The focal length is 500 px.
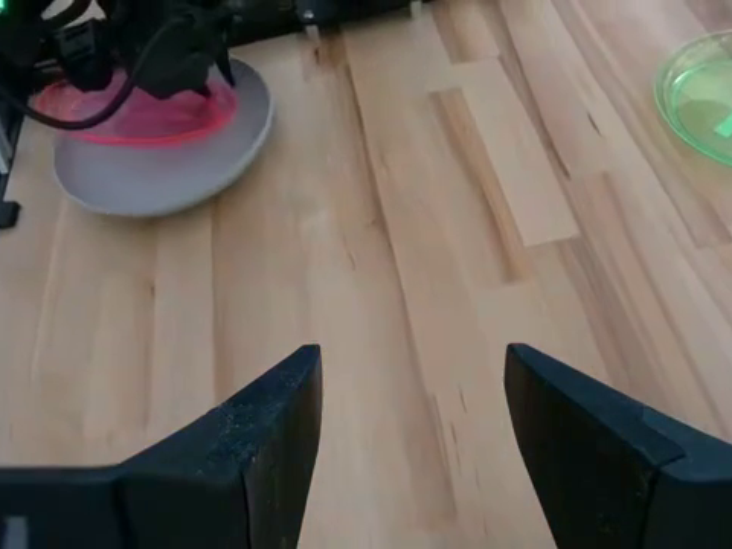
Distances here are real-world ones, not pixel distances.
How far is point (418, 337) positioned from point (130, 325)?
0.213 metres

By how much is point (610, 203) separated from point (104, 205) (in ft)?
1.319

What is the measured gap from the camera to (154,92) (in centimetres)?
36.9

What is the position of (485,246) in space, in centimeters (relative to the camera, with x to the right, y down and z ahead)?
(8.8, -2.0, 36.1)

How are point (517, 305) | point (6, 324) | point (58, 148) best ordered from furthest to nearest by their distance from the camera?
point (58, 148)
point (6, 324)
point (517, 305)

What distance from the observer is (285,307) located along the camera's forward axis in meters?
0.359

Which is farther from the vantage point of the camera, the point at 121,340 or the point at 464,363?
the point at 121,340

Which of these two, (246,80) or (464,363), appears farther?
(246,80)

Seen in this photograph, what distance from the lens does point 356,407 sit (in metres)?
0.316

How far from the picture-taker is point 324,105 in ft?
1.498

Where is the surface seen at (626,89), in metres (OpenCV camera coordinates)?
(0.222, -0.158, 0.418)

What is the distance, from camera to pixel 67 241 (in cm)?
41.7

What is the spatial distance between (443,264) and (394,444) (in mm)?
131

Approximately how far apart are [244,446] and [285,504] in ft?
0.064

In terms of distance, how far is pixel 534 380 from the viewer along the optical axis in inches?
3.53

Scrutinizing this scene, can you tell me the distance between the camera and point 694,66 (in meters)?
0.419

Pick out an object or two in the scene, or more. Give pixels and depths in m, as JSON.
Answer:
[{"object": "pale grey plate", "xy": [171, 160], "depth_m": 0.444}]

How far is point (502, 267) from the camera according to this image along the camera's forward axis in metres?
0.351
